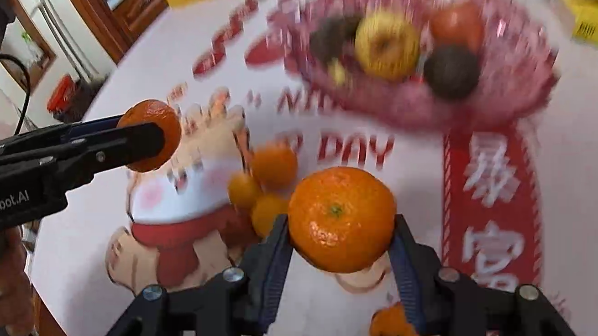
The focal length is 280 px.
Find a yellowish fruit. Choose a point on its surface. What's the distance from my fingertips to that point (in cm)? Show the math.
Where the fingertips would meet: at (342, 225), depth ≈ 12.9 cm
Yellowish fruit: at (269, 206), depth ≈ 21.2 cm
Forward = object depth - fingertip depth = 21.2 - 12.9 = 8.3 cm
Right of the fingertips ≈ -5.7 cm
Down from the fingertips ≈ 0.9 cm
Distance = √(forward² + right² + down²) = √(8.3² + (-5.7)² + 0.9²) = 10.1 cm
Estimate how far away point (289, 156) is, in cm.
23.4
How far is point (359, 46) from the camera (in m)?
0.261
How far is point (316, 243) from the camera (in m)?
0.097
